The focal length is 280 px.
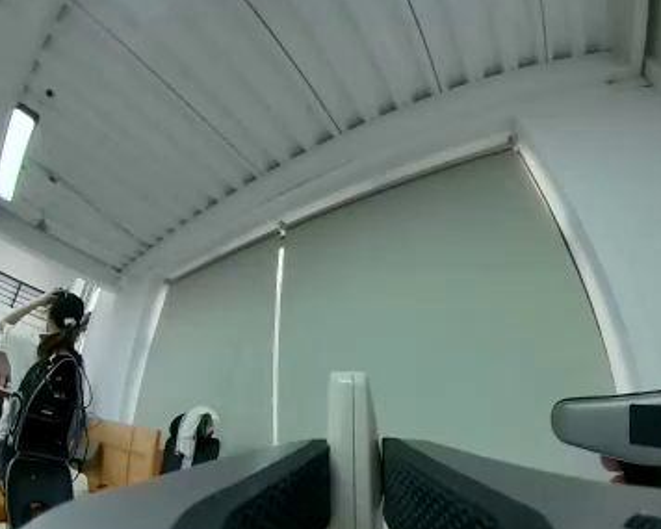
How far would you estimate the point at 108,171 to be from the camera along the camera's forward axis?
8.297 feet

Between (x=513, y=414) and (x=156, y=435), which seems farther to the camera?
(x=156, y=435)

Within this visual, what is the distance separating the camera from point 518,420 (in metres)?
1.03

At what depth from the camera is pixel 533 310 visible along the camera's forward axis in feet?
4.14

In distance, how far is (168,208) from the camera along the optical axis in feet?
9.77

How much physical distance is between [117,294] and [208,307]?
94.98 inches

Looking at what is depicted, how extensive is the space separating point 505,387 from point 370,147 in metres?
1.89

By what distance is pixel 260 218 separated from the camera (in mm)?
2746

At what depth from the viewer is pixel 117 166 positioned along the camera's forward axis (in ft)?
8.16

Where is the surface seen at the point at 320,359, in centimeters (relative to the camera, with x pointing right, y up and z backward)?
(-7.6, -64.4, -184.0)

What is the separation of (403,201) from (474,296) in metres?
1.02

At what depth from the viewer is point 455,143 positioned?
1.88 metres

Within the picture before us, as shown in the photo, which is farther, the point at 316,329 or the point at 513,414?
the point at 316,329

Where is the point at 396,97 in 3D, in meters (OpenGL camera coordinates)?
(0.449, 1.215, -1.876)

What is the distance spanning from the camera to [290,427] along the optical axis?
1664 millimetres

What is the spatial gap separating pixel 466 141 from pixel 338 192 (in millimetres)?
1073

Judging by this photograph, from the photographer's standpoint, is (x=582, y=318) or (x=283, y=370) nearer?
(x=582, y=318)
